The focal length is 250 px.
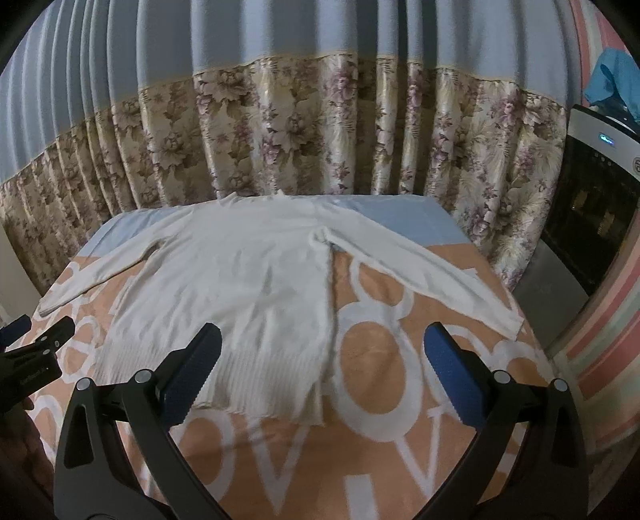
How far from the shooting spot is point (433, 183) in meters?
0.728

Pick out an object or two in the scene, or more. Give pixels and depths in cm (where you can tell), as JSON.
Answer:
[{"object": "white long-sleeved knit sweater", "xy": [240, 288], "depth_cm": 37.0}, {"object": "dark appliance", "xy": [592, 208]}]

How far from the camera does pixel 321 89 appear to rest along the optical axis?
64.4cm

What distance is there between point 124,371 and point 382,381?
34.5cm

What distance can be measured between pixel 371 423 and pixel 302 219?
0.412 m

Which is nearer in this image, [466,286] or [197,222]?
[466,286]

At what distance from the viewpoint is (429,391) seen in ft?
0.771

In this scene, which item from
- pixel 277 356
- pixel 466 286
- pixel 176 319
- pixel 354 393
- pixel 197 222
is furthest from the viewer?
pixel 197 222

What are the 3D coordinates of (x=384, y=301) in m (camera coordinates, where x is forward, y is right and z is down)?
(0.353, 0.094, 0.067)

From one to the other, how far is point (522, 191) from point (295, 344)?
2.721ft

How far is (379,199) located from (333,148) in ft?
0.755

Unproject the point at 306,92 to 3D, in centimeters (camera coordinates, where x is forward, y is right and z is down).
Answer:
(65.7, -4.3, -51.4)

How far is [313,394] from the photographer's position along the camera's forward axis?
24.2 cm

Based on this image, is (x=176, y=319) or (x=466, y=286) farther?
(x=466, y=286)

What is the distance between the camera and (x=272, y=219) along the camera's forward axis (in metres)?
0.535

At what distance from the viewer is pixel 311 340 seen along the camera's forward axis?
0.299 m

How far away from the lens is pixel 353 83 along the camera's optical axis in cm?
57.0

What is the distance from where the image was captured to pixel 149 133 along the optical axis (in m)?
0.601
